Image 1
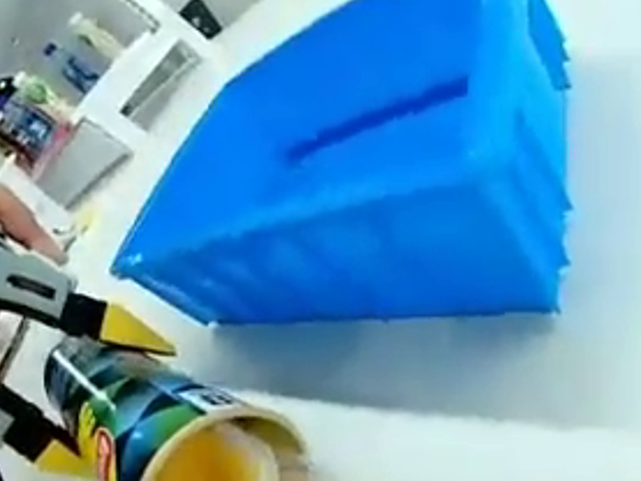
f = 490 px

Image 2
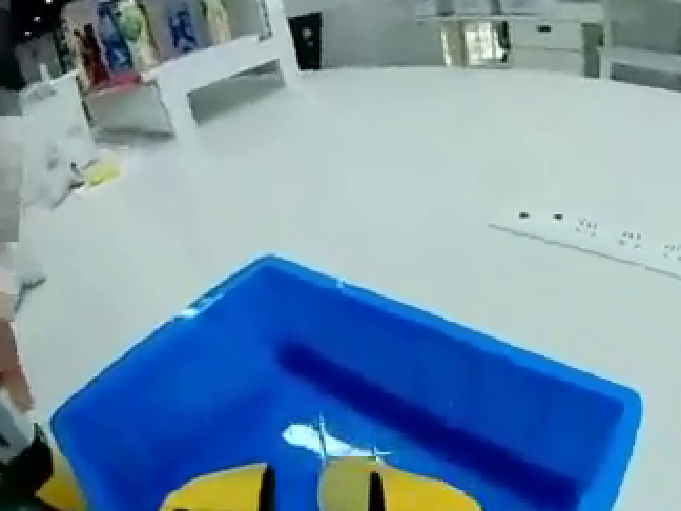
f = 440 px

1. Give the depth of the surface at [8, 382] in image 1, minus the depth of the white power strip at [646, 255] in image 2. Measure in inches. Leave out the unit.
14.7
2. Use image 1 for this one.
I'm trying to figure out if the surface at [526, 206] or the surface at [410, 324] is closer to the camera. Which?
surface at [526, 206]
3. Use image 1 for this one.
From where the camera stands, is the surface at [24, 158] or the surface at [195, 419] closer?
surface at [195, 419]
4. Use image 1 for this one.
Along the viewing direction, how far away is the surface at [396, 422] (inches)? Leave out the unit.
6.5
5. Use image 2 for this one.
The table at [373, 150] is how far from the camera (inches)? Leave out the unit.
23.4
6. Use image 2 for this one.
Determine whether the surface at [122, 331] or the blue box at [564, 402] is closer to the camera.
blue box at [564, 402]
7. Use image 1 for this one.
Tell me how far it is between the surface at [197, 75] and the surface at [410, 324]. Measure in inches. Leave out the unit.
38.4
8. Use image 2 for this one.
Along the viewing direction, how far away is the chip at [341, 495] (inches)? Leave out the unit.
7.7
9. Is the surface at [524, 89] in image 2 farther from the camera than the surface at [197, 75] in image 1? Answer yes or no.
no
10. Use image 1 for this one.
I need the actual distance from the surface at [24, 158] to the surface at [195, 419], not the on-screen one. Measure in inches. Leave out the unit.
56.6
